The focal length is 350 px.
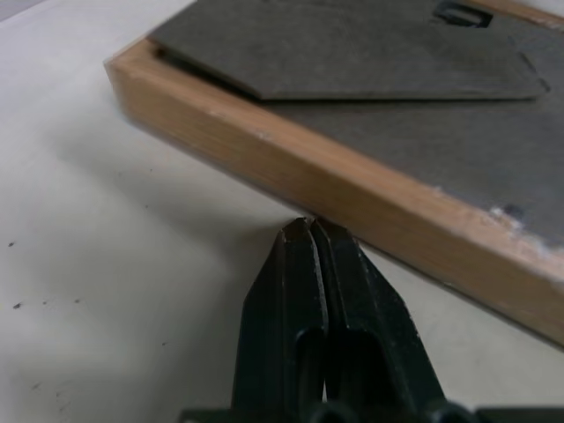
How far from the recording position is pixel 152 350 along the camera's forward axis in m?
0.082

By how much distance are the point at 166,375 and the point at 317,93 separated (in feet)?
0.264

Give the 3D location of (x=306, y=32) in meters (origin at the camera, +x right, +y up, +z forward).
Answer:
(0.008, 0.056, 0.107)

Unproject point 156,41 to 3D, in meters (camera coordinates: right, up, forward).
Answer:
(-0.035, 0.048, 0.096)

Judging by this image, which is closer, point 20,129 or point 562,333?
point 562,333

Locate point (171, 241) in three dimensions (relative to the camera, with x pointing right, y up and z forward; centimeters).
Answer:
(-3.0, -0.8, 9.6)

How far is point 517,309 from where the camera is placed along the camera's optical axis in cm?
8.6

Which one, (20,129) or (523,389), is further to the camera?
(20,129)

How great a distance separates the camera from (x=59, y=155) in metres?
0.107

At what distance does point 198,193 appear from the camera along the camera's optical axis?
10.3 centimetres

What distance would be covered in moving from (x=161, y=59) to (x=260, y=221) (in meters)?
0.053

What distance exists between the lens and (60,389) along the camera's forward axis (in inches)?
3.02

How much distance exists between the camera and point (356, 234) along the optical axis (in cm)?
9.4

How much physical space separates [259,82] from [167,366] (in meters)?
0.075

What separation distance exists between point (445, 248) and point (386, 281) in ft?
0.071

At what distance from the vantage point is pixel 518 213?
8.6cm

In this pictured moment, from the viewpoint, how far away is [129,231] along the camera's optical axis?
9.7cm

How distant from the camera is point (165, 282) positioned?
0.091 meters

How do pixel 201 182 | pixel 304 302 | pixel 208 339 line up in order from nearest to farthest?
pixel 304 302 < pixel 208 339 < pixel 201 182

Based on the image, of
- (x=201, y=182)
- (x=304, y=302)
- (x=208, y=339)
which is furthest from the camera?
(x=201, y=182)

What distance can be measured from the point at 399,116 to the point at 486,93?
0.033 m

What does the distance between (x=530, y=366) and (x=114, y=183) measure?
12.4cm
